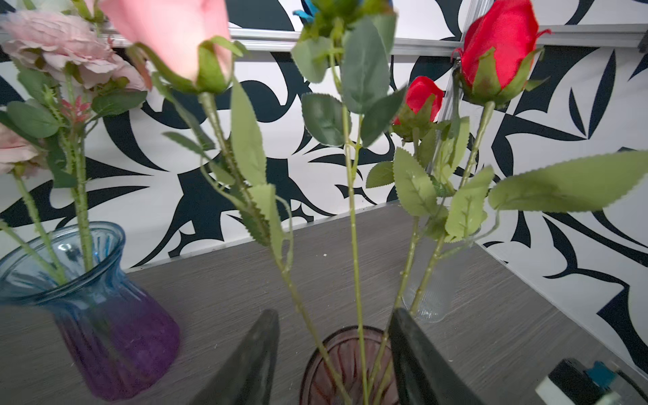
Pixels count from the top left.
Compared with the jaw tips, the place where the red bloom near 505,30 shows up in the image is higher.
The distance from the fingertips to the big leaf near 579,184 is 14.6 cm.
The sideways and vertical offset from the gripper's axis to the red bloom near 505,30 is 11.4 cm to the right and 11.2 cm up.
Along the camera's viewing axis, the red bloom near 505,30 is 14.7 cm out.
